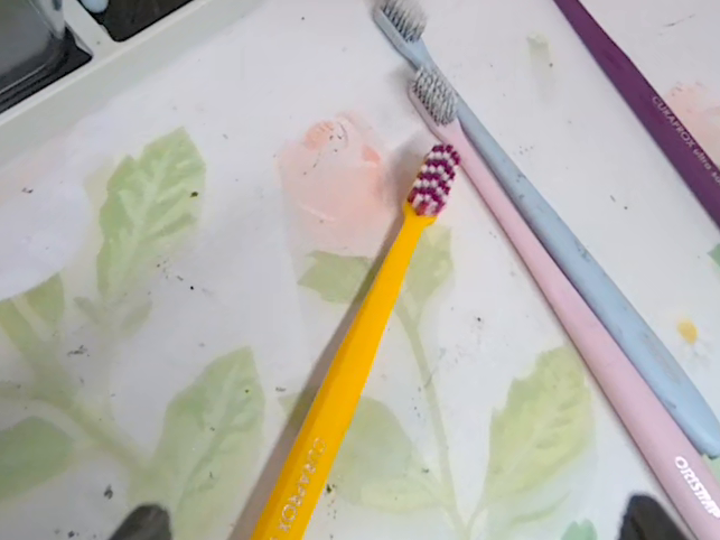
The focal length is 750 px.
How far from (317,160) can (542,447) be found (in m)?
0.11

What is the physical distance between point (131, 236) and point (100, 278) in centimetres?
1.4

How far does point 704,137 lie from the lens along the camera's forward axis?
0.986 feet

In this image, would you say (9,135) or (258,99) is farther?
(258,99)

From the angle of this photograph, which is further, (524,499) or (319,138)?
(319,138)

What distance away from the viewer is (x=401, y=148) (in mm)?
265

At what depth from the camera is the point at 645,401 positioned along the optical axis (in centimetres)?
24.7

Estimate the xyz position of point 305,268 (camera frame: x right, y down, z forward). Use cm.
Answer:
(-1.7, -0.2, 24.2)

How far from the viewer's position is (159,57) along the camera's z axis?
0.25 m

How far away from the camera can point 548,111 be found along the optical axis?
0.940 feet

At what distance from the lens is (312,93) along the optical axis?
0.868ft

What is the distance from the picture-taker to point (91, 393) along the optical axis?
8.53 inches

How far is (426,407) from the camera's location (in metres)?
0.24

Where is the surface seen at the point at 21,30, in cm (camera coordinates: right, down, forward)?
(-10.0, -6.8, 22.2)

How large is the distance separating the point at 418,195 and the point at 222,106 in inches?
2.85

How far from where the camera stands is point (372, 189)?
257 mm

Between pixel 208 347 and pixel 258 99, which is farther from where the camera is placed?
pixel 258 99

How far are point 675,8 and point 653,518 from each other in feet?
0.95

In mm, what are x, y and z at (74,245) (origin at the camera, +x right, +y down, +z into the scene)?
(-83, -9, 228)
